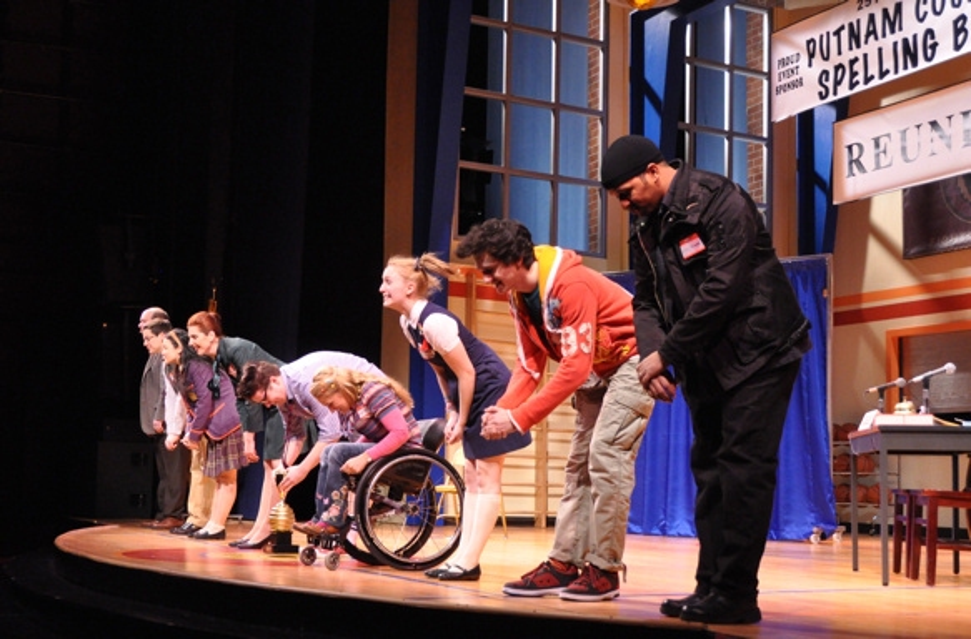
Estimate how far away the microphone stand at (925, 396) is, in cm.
574.2
